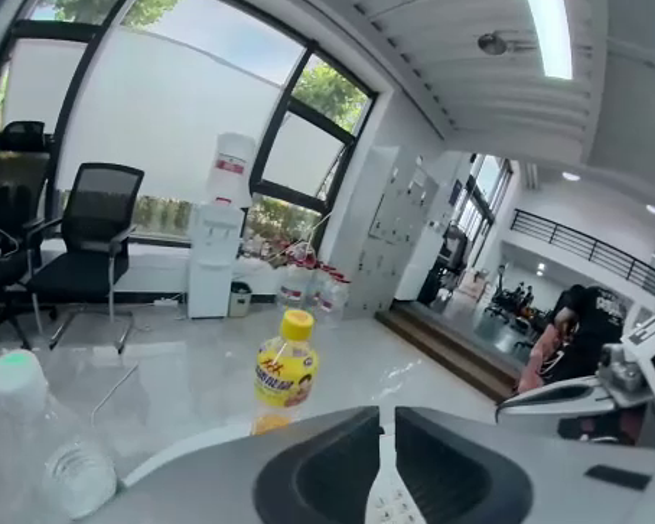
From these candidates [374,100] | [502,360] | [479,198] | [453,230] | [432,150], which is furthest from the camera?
[479,198]

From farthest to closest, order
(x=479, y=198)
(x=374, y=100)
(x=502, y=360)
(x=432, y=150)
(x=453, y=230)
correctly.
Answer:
(x=479, y=198) > (x=453, y=230) > (x=432, y=150) > (x=374, y=100) > (x=502, y=360)

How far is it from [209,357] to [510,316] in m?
5.399

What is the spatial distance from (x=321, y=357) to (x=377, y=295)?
1206 millimetres

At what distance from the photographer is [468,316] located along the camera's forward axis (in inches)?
123.06

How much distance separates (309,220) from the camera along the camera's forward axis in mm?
2665

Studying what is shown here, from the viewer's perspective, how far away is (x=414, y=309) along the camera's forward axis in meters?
2.767

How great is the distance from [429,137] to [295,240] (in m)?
2.375

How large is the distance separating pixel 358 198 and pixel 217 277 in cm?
155.7

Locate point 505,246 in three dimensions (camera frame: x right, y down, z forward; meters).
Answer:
(6.285, -0.803, 6.146)

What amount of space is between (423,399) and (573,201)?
8.423 m

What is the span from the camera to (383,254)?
237.2cm

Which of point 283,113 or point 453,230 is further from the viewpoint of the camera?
point 453,230

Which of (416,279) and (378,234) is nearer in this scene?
(378,234)

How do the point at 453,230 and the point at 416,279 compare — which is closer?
the point at 416,279

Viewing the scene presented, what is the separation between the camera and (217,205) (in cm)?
151.1

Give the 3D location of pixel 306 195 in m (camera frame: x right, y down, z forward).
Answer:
(-0.249, -0.755, 2.522)

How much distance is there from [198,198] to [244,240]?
22.96 inches

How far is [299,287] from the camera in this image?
2.173 metres

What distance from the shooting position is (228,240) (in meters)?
1.620

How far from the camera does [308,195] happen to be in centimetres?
253.2

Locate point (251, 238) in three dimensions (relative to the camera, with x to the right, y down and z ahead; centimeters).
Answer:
(-74.5, -23.3, 218.9)

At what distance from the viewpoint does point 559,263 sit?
14.649 feet
